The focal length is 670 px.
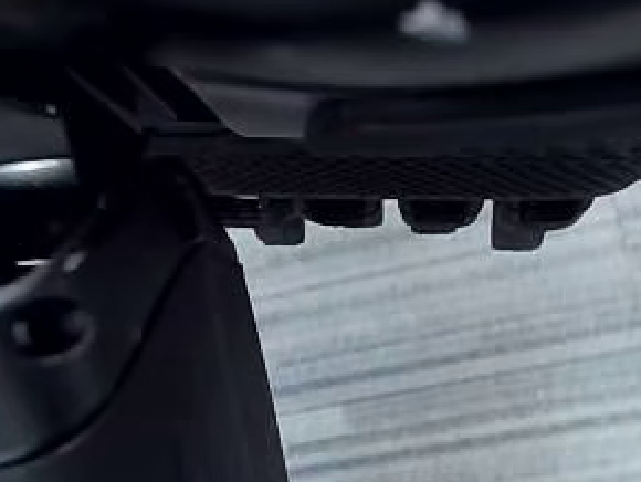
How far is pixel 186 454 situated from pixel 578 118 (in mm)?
46

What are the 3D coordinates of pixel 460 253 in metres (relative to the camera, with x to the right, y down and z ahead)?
(0.129, 0.012, 0.617)

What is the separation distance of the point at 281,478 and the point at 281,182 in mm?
38

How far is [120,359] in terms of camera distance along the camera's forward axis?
0.052 m

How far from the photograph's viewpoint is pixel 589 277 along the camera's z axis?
0.576m

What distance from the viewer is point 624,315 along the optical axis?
21.93 inches

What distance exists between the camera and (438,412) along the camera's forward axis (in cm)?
57.5

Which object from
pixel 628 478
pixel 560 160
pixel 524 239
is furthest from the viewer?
pixel 628 478

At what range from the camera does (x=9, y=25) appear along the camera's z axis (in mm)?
51

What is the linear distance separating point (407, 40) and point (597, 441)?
556 mm

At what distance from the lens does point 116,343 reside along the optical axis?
0.052 meters

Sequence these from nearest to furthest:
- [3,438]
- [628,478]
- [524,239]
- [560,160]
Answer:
[3,438] < [560,160] < [524,239] < [628,478]

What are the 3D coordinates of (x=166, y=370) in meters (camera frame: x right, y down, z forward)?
(-0.013, 0.011, 0.057)

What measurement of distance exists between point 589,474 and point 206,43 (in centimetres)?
56.2

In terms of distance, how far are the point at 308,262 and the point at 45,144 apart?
0.604 metres

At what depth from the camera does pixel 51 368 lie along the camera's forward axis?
4.7cm

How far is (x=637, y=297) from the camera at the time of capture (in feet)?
1.833

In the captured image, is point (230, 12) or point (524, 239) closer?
point (230, 12)

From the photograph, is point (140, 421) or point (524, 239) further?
point (524, 239)

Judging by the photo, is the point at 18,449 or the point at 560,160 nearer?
the point at 18,449

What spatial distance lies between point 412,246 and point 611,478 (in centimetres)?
26.7

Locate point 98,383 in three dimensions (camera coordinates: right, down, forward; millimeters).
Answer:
(-17, 11, 50)

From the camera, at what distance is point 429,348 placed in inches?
23.48
